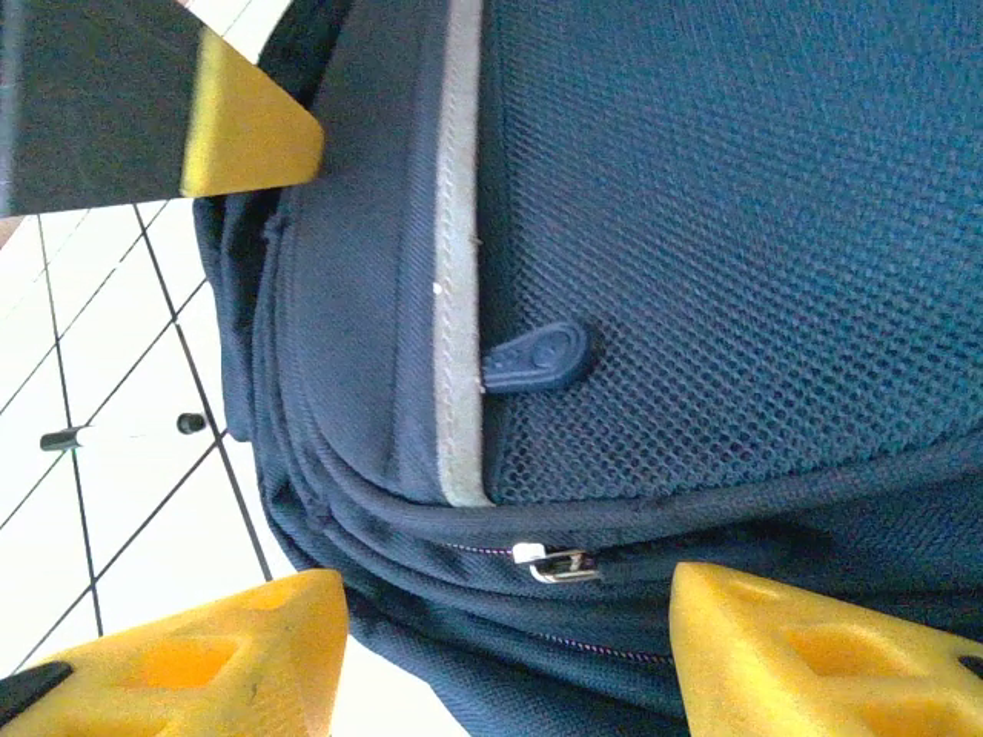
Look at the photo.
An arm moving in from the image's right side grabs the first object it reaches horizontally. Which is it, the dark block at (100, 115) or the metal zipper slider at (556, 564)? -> the metal zipper slider
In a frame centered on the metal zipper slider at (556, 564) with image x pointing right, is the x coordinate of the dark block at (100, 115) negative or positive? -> negative
